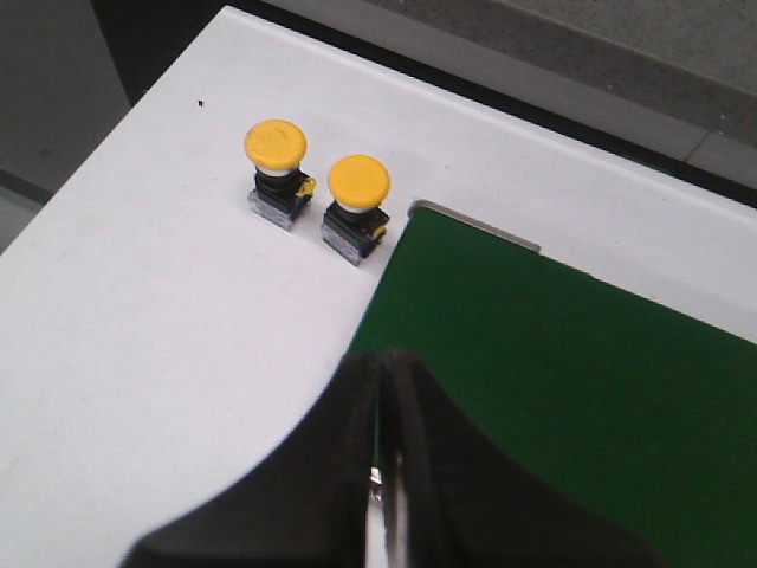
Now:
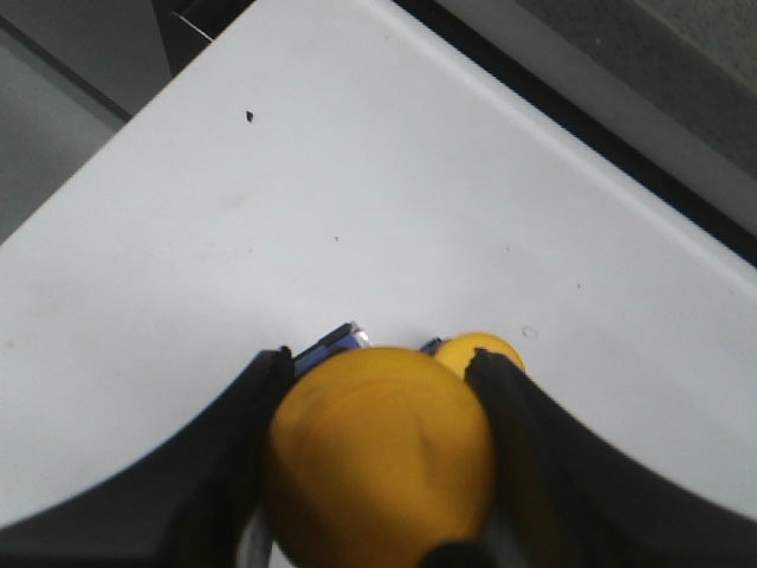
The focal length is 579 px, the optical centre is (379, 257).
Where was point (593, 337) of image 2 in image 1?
[460, 192]
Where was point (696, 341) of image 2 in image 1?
[534, 183]
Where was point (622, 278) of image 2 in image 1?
[474, 155]
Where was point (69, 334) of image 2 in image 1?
[101, 240]
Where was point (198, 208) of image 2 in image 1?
[174, 159]
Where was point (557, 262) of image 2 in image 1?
[426, 152]
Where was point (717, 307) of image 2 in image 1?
[545, 161]
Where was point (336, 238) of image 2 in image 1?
hidden
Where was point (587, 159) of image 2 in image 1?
[434, 91]
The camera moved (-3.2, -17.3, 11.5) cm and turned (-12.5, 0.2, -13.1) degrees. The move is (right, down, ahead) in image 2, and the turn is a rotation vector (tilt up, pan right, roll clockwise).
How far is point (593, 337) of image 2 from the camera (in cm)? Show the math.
In image 1: (460, 192)
Lens distortion: small
With the camera's turn undone = (460, 192) rotated by (12.5, -0.2, 13.1) degrees = (490, 81)
Parallax in y = 81 - 337 = -256 px
Pixels from centre = 81 - 257 = -176 px
Depth = (focal length * move down - pixels from centre * move ahead) / parallax = (579 * (-17.3) - (-176) * 11.5) / (-256) = (-10016.7 - (-2024)) / (-256) = -7992.7 / (-256) = 31.2 cm
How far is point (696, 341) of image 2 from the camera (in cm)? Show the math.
In image 1: (534, 183)
Lens distortion: small
With the camera's turn undone = (534, 183) rotated by (12.5, -0.2, 13.1) degrees = (567, 90)
Parallax in y = 90 - 341 = -251 px
Pixels from centre = 90 - 257 = -167 px
Depth = (focal length * move down - pixels from centre * move ahead) / parallax = (579 * (-17.3) - (-167) * 11.5) / (-251) = (-10016.7 - (-1920.5)) / (-251) = -8096.2 / (-251) = 32.3 cm
